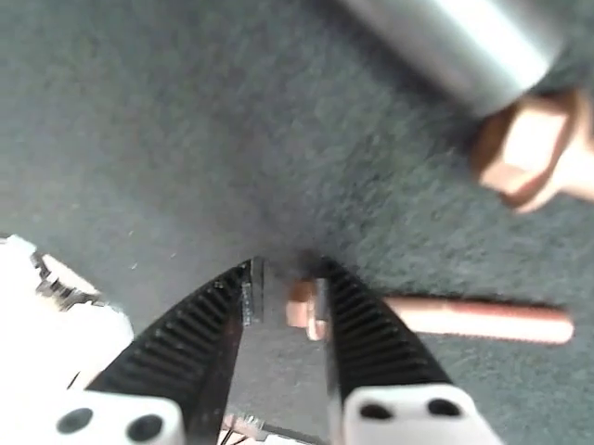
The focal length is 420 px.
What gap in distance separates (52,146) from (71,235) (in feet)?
0.19

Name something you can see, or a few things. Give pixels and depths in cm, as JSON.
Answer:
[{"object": "silvery sleeve", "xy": [454, 42], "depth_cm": 6.5}]

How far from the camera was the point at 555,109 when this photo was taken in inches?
2.79

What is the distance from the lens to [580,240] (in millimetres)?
87

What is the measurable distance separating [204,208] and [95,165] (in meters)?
0.05

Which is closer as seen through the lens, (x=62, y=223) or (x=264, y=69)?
(x=264, y=69)

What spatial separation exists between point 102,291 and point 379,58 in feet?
0.65

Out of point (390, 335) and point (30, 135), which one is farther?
point (30, 135)

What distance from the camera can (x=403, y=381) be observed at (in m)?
0.08

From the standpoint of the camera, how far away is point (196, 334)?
0.10m

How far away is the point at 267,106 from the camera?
0.325 feet

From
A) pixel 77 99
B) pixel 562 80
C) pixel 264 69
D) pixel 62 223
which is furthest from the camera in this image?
pixel 62 223

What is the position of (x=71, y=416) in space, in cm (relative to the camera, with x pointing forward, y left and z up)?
(7.3, 3.7, -3.4)

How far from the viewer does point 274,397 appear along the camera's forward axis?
0.713ft

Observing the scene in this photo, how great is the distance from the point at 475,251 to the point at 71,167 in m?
0.14

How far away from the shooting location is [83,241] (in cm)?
19.6

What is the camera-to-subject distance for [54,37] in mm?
118

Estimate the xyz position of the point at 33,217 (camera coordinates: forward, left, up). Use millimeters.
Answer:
(203, 122, 0)
